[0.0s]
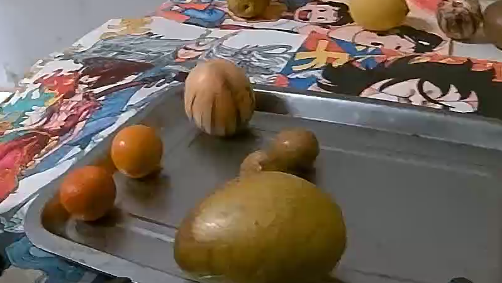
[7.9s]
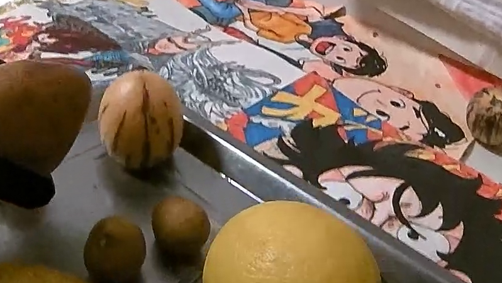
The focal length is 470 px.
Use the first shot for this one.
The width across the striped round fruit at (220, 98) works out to 4.9 cm.
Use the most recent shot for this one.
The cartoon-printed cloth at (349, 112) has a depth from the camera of 35.8 cm.
